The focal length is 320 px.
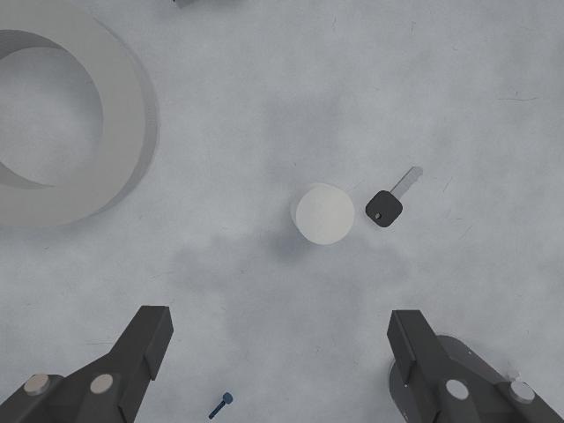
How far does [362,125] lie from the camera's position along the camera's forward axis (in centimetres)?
20.0

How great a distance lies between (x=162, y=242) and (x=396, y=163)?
156 mm

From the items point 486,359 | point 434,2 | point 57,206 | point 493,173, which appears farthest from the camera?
point 486,359

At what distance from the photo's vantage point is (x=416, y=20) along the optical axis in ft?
0.636

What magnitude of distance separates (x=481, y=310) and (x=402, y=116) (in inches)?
5.92

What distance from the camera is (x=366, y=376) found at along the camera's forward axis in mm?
230

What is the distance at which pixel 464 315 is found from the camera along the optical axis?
9.07 inches

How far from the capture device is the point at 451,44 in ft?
0.650

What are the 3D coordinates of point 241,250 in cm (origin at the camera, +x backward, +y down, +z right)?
(-20.5, 2.5, -2.6)

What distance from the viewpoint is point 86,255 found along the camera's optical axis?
0.195 metres

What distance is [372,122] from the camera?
0.201 meters

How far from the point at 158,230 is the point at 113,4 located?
128 mm

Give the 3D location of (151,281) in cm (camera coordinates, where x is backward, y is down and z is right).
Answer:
(-20.2, 4.4, -8.2)

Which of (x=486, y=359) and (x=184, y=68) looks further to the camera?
(x=486, y=359)

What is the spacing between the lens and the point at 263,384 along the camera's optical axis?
22.2 centimetres

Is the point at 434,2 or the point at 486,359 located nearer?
the point at 434,2

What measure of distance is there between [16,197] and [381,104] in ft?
0.686
